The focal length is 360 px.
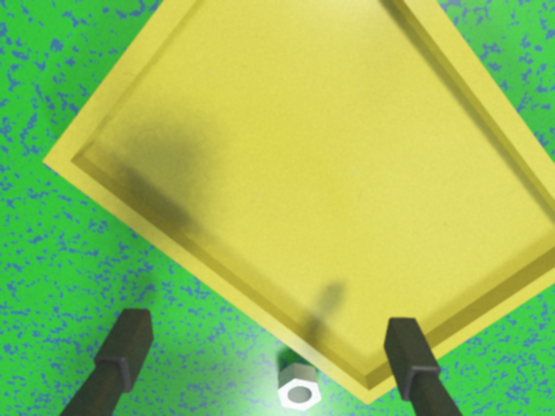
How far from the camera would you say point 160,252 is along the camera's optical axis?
0.156m

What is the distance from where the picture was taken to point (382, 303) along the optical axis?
165mm

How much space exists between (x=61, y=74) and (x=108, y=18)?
0.026m

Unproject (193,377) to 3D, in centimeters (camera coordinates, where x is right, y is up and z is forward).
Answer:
(-4.3, -8.7, 18.6)

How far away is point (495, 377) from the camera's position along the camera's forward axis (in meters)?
0.189

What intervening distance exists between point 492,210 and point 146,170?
0.452 feet

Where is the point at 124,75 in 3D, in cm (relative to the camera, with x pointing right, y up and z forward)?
(-4.9, 4.2, 11.6)

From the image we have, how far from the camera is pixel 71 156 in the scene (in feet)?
0.414

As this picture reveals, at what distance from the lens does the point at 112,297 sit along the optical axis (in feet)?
0.542

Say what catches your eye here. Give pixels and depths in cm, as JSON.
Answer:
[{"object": "nut", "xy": [298, 393], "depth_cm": 18.6}, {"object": "tray", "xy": [323, 171], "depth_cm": 13.9}]

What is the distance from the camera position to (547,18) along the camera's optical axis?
122 mm

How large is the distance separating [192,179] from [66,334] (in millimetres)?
104

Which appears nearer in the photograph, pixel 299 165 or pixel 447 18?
pixel 447 18

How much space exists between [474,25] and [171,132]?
0.111m

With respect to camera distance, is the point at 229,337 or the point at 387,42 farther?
the point at 229,337

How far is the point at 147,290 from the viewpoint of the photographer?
164 millimetres

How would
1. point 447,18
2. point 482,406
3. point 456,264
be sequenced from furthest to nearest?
point 482,406 > point 456,264 > point 447,18

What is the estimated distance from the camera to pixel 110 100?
119 mm
